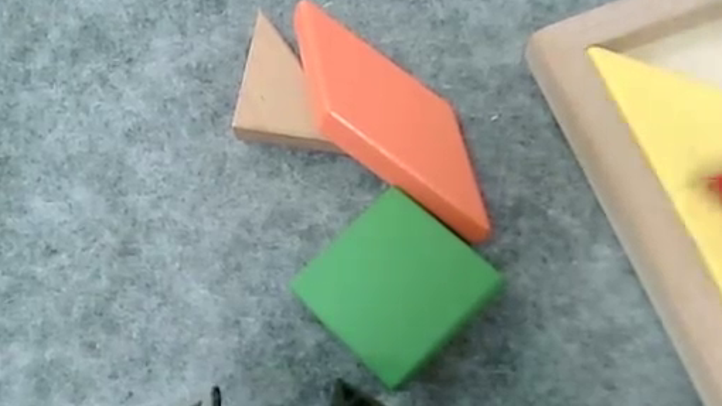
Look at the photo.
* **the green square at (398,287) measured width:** 32 millimetres.
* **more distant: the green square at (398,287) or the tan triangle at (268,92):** The tan triangle.
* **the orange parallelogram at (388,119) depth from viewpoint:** 147 millimetres.
